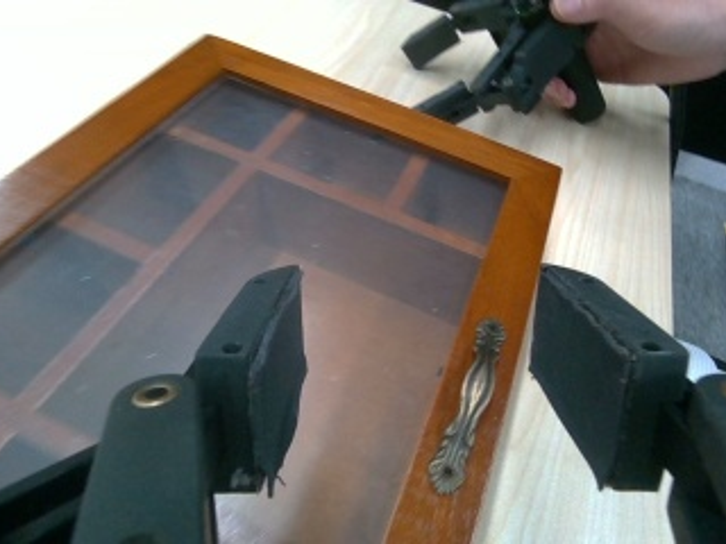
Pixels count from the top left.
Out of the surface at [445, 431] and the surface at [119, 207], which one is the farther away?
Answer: surface at [119, 207]
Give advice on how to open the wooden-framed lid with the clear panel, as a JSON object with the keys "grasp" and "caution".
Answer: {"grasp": "Grip the ornate metal handle on the frame and pull gently", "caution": "Avoid pressing on the clear panel"}
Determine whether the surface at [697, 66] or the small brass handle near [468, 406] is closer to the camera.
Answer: small brass handle near [468, 406]
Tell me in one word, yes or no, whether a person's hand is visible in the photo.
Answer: Yes
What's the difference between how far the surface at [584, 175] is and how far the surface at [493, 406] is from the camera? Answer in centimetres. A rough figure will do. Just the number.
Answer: 18
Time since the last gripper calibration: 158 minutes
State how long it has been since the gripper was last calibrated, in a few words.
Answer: 158 minutes
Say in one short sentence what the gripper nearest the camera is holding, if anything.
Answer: The gripper nearest the camera is open and isn't holding anything.
